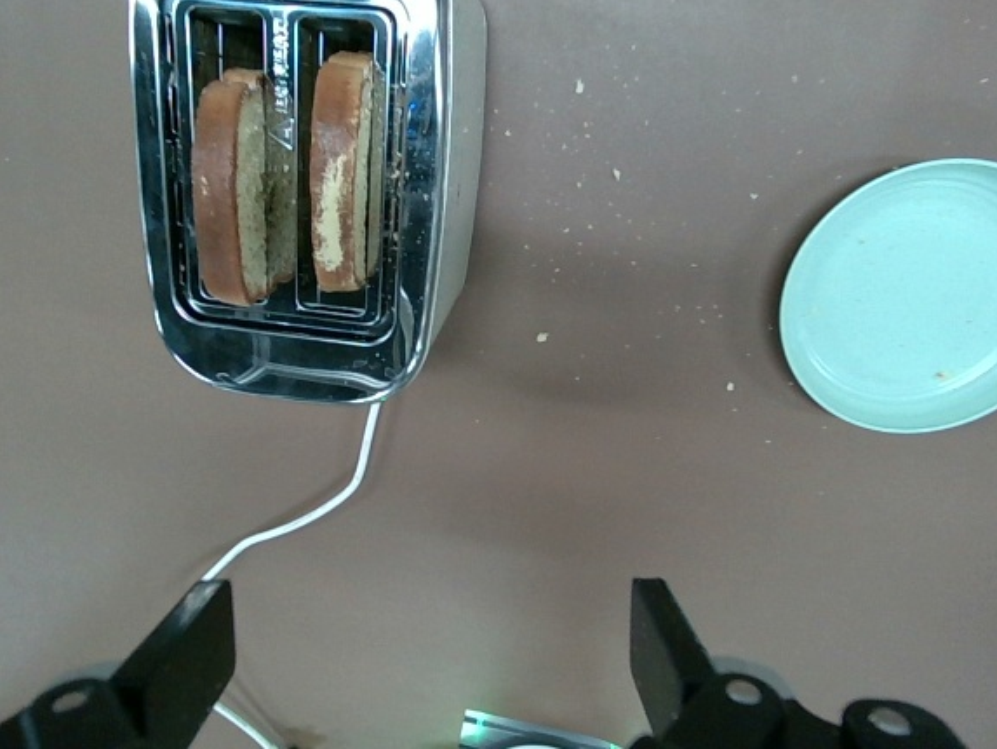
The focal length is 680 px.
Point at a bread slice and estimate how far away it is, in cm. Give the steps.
Location: (345, 195)
Edges: (345, 53), (345, 290)
Size in pixels = 290 - 53 = 237 px
Actual size: about 10.1 cm
Depth = focal length * actual size / size in pixels = 680 * 10.1 / 237 = 29.0 cm
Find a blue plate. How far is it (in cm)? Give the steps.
Location: (907, 286)
Edges: (903, 169), (903, 431)
Size in pixels = 431 - 169 = 262 px
Actual size: about 19.4 cm
Depth = focal length * actual size / size in pixels = 680 * 19.4 / 262 = 50.4 cm
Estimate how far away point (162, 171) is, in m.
0.328
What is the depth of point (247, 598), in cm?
64.4
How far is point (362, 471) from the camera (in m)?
0.578
